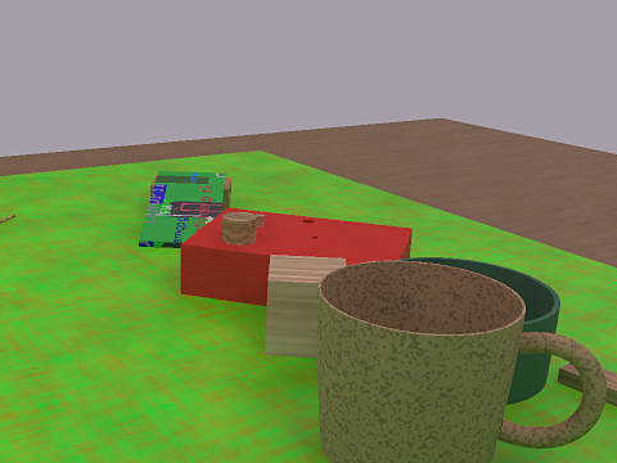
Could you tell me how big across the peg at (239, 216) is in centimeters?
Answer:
2.5 cm
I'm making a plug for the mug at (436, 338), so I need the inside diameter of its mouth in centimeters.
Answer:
9.3 cm
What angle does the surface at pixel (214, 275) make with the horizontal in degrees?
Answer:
90°
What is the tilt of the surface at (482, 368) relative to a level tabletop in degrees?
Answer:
87°
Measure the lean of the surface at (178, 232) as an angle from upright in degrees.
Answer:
79°
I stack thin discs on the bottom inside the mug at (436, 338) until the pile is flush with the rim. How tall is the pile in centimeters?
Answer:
7.8 cm
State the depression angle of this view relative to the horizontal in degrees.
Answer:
17°
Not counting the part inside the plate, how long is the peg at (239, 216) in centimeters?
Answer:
1.8 cm
